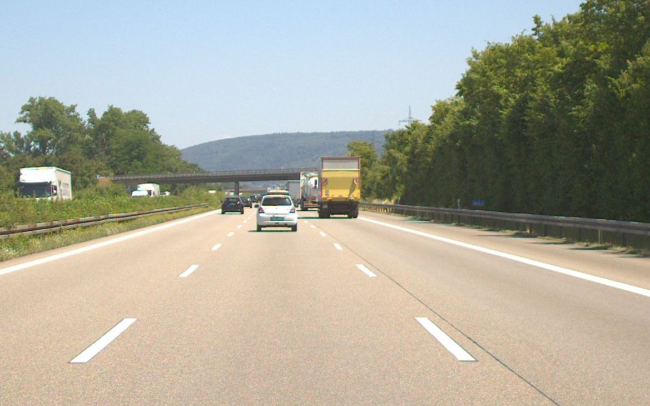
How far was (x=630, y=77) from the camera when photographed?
6494cm

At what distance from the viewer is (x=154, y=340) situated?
19.7 metres

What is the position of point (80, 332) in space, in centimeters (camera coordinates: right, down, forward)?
(-264, 139, 2053)

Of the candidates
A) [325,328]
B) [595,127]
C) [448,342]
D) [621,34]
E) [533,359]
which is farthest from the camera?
[595,127]

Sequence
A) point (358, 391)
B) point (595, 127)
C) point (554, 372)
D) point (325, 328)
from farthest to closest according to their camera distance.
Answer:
point (595, 127)
point (325, 328)
point (554, 372)
point (358, 391)

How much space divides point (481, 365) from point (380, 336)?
3.29m

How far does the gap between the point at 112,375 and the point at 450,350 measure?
151 inches

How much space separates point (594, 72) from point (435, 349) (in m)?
60.8

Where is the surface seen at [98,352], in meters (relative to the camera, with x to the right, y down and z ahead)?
(-2.14, 1.40, 17.93)

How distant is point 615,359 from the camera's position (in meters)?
17.5

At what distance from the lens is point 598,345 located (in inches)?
750

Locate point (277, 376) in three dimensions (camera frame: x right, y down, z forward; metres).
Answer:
(-0.39, 1.43, 15.81)

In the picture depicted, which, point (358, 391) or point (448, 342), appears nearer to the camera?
point (358, 391)

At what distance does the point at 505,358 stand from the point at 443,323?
445 centimetres

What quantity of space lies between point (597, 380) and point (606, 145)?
60182mm

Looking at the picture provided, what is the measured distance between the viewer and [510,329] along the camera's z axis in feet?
69.0

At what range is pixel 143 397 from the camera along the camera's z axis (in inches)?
561

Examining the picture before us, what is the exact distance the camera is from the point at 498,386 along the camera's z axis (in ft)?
49.5

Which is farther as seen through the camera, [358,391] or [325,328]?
[325,328]

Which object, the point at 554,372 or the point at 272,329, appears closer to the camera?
the point at 554,372

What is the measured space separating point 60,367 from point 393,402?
3.88 meters

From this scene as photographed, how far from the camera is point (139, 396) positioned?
14.2 m

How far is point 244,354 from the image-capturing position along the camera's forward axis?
17.9 m
